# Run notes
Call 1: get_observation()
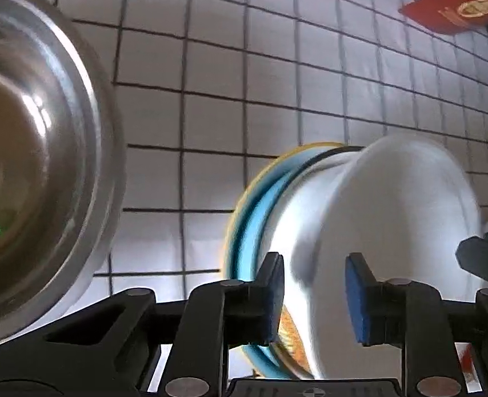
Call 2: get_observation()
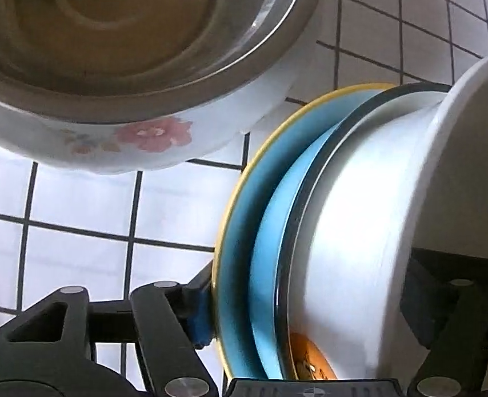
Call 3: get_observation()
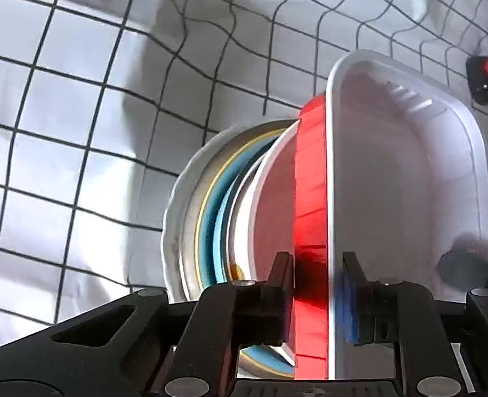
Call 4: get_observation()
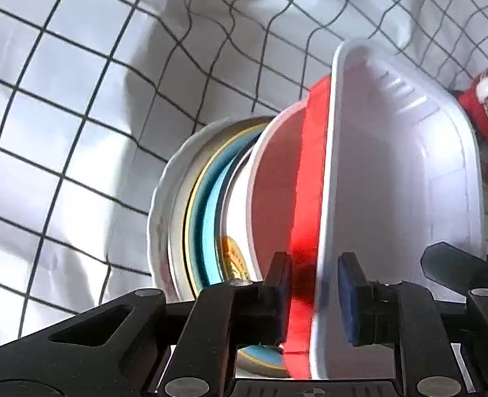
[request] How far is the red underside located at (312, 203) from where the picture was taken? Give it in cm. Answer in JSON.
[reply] {"value_cm": 14.6}
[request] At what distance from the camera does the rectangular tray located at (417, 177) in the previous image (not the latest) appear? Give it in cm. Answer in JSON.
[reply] {"value_cm": 19.0}
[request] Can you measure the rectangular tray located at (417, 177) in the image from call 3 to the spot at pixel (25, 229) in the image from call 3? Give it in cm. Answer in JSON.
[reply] {"value_cm": 22.9}
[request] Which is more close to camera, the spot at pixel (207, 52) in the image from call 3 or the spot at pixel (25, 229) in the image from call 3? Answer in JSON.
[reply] {"value": "spot at pixel (25, 229) in the image from call 3"}
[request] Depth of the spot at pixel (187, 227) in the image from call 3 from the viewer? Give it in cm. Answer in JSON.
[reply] {"value_cm": 23.6}
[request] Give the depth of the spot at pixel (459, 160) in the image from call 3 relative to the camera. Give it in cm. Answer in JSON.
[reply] {"value_cm": 18.6}
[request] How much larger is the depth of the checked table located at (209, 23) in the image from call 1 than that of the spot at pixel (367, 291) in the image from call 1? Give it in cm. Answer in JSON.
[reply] {"value_cm": 18.4}
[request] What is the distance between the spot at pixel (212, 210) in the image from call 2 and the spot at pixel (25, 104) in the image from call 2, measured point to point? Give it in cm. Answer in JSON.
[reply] {"value_cm": 10.0}
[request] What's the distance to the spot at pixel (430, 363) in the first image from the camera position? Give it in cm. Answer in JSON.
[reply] {"value_cm": 6.4}
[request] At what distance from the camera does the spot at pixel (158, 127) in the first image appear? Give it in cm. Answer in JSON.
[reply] {"value_cm": 26.3}
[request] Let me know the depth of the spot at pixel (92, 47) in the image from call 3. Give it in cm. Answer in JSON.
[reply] {"value_cm": 23.9}
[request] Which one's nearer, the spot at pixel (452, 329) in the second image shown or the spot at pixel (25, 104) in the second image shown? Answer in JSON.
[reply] {"value": "spot at pixel (452, 329) in the second image shown"}
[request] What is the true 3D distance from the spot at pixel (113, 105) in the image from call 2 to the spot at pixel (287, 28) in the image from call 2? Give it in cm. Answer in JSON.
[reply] {"value_cm": 6.8}
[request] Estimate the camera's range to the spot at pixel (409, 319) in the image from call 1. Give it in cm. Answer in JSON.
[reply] {"value_cm": 7.9}
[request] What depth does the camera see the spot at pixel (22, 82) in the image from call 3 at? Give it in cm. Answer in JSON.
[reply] {"value_cm": 22.6}
